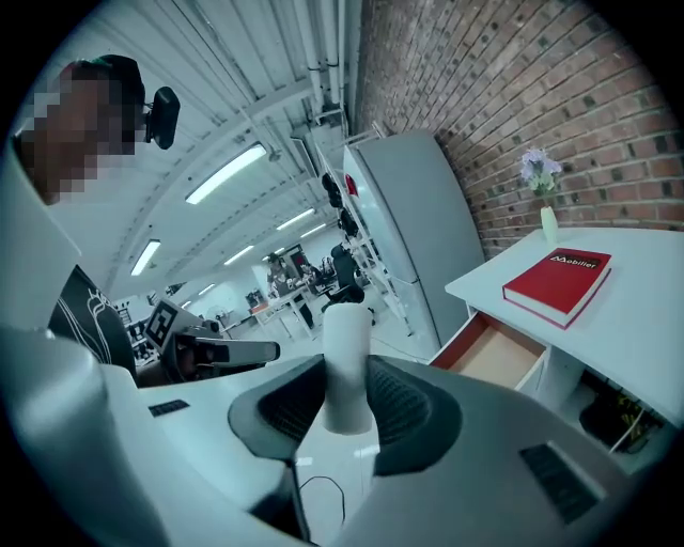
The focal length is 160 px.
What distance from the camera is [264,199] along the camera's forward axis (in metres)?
3.18

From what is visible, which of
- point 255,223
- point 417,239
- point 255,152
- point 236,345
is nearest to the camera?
point 236,345

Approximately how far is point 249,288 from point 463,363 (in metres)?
4.47

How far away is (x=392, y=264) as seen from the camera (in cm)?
110.2

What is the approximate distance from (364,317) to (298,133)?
8.827ft

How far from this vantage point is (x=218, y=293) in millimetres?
3817

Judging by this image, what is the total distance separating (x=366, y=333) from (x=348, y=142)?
5.914ft

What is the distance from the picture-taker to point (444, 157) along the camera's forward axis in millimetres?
775

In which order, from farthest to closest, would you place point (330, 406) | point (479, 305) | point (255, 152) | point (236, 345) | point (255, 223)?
point (255, 223) → point (255, 152) → point (479, 305) → point (236, 345) → point (330, 406)

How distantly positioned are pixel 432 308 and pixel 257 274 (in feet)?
13.35

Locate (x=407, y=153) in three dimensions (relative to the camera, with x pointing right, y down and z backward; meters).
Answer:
(0.380, -0.721, -0.773)

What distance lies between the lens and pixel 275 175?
9.030ft

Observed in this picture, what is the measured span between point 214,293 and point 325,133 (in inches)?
183.19

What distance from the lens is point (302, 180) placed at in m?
3.12

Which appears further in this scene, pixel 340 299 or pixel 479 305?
pixel 340 299

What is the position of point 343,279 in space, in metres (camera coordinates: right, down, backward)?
(0.007, 0.051, -2.267)

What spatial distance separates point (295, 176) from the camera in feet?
10.14

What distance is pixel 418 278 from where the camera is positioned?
2.901 feet

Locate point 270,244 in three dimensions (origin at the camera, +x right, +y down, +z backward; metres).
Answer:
(-1.833, -0.806, -3.842)

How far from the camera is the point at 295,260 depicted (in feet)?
12.58

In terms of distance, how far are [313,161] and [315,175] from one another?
1.508 feet

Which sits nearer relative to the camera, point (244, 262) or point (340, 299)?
point (340, 299)

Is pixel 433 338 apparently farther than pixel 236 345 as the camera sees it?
Yes
